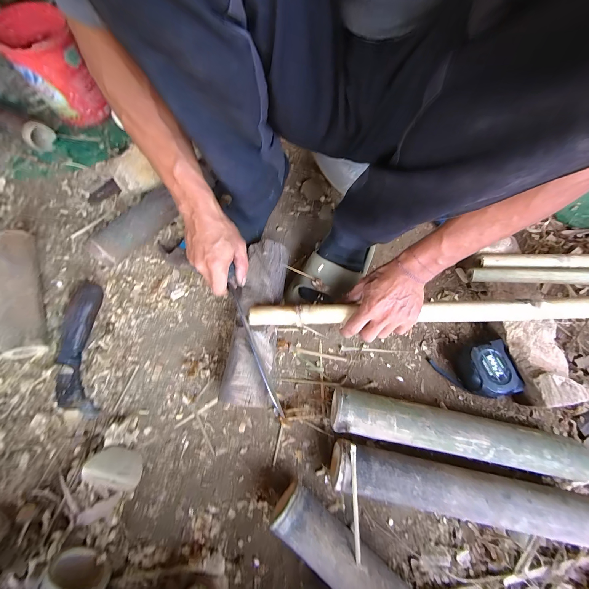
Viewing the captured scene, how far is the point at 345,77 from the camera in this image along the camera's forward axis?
0.30 meters

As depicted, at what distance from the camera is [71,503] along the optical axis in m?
0.36

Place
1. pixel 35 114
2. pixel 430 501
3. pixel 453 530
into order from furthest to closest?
1. pixel 35 114
2. pixel 453 530
3. pixel 430 501

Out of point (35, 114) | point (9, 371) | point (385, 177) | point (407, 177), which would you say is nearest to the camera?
point (407, 177)

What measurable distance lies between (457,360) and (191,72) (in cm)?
50.7

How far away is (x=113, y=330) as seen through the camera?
17.47 inches

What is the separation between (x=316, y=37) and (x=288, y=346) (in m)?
0.39

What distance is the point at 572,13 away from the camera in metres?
0.10

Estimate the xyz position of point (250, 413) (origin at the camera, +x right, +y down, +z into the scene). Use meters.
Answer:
(-0.069, 0.188, 0.404)

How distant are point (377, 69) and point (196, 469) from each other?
1.839 ft

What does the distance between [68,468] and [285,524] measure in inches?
13.01

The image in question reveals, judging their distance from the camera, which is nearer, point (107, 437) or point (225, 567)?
point (225, 567)

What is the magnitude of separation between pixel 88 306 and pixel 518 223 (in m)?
0.62

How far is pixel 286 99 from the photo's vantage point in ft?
0.89

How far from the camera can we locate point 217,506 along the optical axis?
360mm

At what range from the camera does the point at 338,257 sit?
43.0 cm

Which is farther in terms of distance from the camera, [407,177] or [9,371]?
[9,371]

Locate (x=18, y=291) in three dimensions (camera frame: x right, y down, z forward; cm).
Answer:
(-45.3, -0.5, 41.9)

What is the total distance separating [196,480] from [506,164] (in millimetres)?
493

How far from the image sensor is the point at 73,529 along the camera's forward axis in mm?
343

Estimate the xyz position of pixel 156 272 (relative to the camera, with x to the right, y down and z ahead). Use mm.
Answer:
(-263, -42, 487)

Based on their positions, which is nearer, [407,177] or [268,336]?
[407,177]

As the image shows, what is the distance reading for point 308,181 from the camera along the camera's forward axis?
568 millimetres
